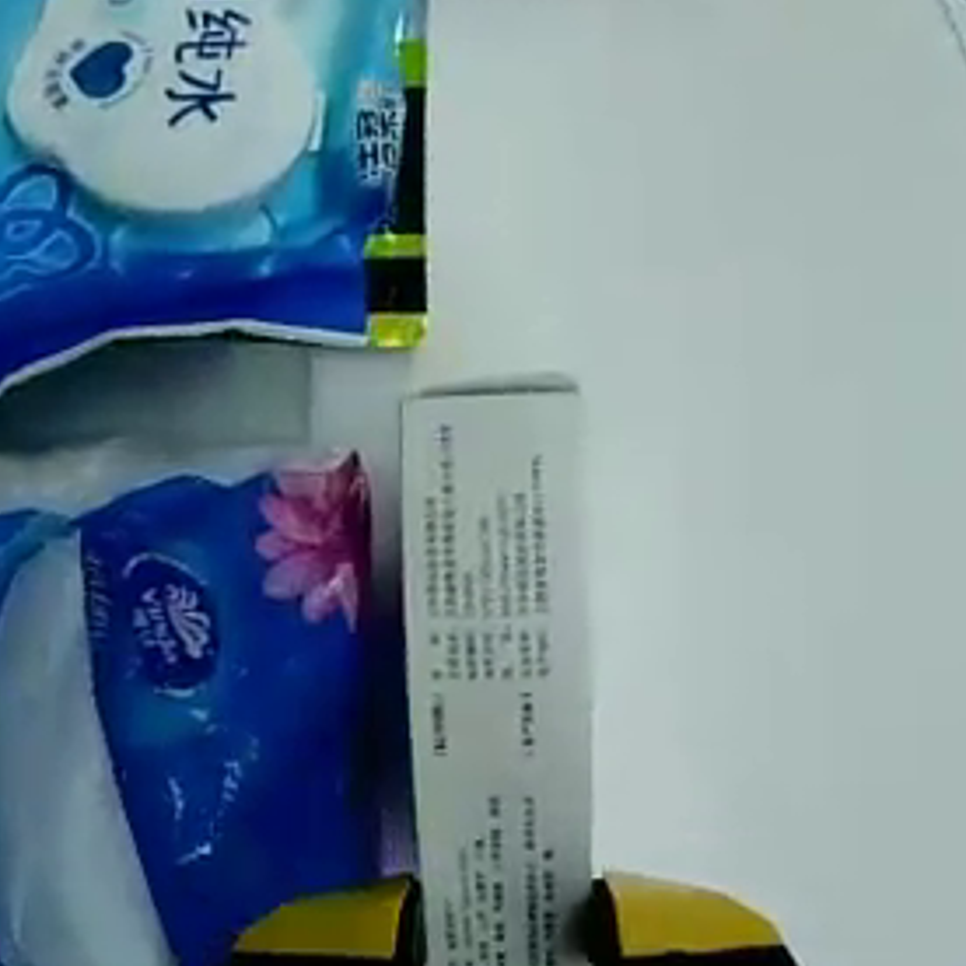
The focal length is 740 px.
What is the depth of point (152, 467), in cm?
11.2
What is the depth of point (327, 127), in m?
0.130
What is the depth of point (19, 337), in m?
0.113
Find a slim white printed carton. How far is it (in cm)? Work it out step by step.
Location: (498, 712)
Edges: (412, 733), (591, 726)
Span in pixels = sqrt((591 - 412)^2 + (733 - 726)^2) = 179 px
True span ≈ 2.7 cm
Depth = focal length * true span / span in pixels = 740 * 2.7 / 179 = 11.2 cm
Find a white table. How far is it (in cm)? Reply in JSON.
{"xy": [855, 432], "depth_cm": 20.1}
